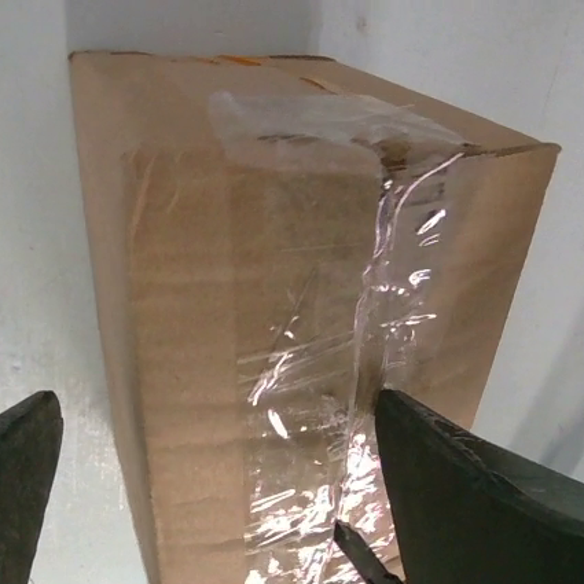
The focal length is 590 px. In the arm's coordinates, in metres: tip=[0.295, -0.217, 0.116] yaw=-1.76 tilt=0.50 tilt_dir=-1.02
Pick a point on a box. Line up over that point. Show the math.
Box: pixel (257, 154)
Where the gripper would land: (217, 401)
Gap right in the picture ≈ 0.003 m
Gap up in the picture ≈ 0.066 m
Picture right, in the arm's axes = (cos(yaw), sin(yaw)) = (cos(-1.76), sin(-1.76)) = (-0.188, -0.982)
Picture up, in the arm's axes = (-sin(yaw), cos(yaw)) = (0.982, -0.188)
Move = gap right × picture right + gap up × picture up = 0.003 × (-0.188, -0.982) + 0.066 × (0.982, -0.188) = (0.064, -0.015) m
Target = tip + move = (0.295, -0.217) + (0.064, -0.015) = (0.359, -0.232) m
Length of the move = √(0.064² + (-0.015)²) = 0.066 m
Lined up to begin with (within 0.02 m)? 0.066 ≥ 0.02, so no
